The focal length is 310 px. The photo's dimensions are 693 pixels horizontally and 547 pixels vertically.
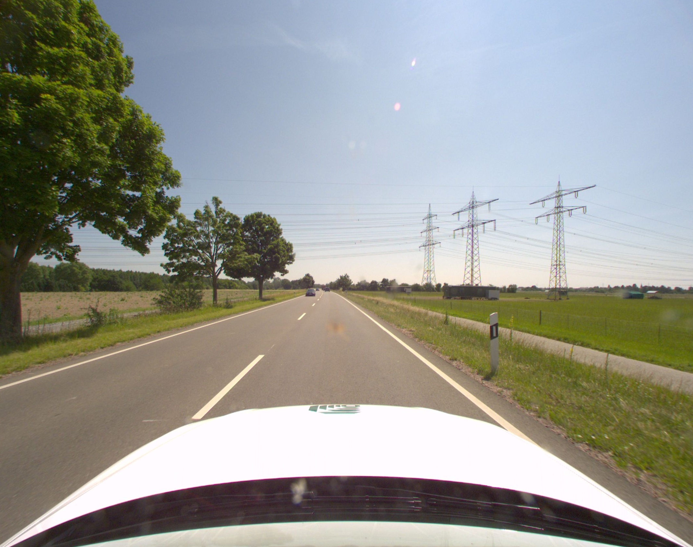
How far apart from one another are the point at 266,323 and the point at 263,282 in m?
27.3

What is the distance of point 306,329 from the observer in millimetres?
11310

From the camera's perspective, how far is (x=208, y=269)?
23336 millimetres

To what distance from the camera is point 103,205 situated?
999 cm

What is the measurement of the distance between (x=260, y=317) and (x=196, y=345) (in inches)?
310

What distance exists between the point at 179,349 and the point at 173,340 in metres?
1.59

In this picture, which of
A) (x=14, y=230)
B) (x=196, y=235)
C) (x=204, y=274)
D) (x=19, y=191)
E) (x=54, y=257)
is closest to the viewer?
(x=19, y=191)

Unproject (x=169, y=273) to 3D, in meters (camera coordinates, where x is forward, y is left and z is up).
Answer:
(23.06, 13.47, -0.05)

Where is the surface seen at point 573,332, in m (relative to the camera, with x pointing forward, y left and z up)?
(18.62, -12.94, -3.38)

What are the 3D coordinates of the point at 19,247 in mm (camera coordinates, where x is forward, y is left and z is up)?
(9088, 9999, 780)

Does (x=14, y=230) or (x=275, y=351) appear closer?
(x=275, y=351)

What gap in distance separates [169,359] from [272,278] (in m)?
37.6

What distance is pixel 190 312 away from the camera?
671 inches

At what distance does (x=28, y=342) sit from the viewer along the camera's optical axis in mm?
7953

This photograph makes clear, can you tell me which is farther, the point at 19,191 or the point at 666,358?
the point at 666,358

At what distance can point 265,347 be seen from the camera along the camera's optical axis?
7.83 meters

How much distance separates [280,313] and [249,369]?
12.4 metres

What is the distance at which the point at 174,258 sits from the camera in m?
21.1

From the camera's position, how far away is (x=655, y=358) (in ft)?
39.1

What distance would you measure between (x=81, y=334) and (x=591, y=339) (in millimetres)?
21182

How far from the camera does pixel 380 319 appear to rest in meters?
14.9

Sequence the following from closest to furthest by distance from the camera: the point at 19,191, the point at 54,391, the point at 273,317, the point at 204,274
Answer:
the point at 54,391 < the point at 19,191 < the point at 273,317 < the point at 204,274

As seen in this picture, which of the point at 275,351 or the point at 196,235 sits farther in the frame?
the point at 196,235
